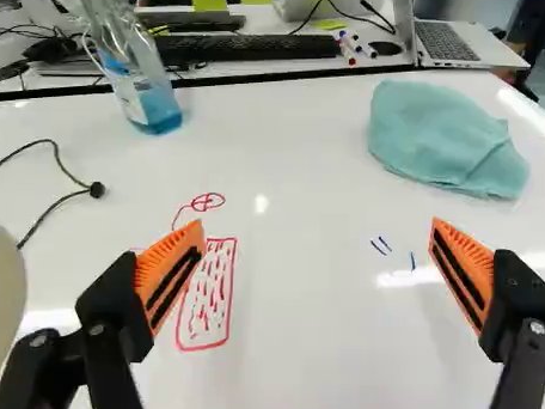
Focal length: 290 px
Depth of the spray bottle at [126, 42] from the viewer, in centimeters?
35.6
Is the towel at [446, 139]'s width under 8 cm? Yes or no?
No.
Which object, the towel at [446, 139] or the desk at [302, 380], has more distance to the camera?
towel
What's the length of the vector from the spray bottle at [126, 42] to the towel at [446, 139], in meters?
0.418
